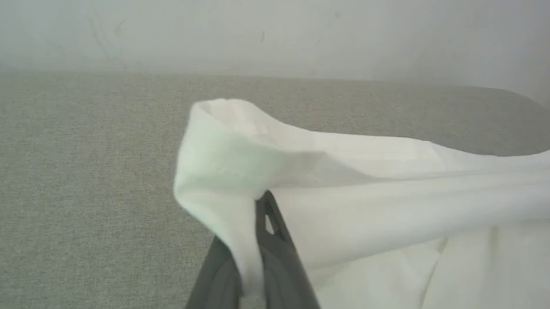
(1) Is the surface at (428,69) located more distant from the camera compared to the surface at (342,100)?
Solution: yes
(2) What's the depth of the surface at (401,56) in this frame?
Solution: 0.576m
(3) i need the depth for the surface at (64,47)
Solution: 0.423m
(4) What is the distance between the camera and the surface at (155,2)?
Solution: 0.403m
(5) How far does the surface at (293,116) lie from the point of view of this shot?
Solution: 0.330m
(6) Depth reading at the surface at (6,83)?
Solution: 0.289m
